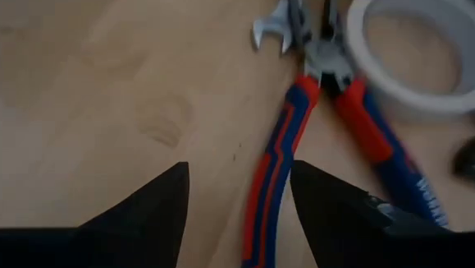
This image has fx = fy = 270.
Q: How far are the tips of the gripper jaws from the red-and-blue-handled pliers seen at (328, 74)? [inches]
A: Something like 3.8 in.
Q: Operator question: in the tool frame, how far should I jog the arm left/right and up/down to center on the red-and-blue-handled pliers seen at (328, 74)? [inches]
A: It's 2.4 in right and 1.2 in up in the gripper's frame.
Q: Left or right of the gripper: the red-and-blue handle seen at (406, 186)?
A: From what I can see, right.
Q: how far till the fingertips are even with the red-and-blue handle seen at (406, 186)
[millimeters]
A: It's 24 mm.
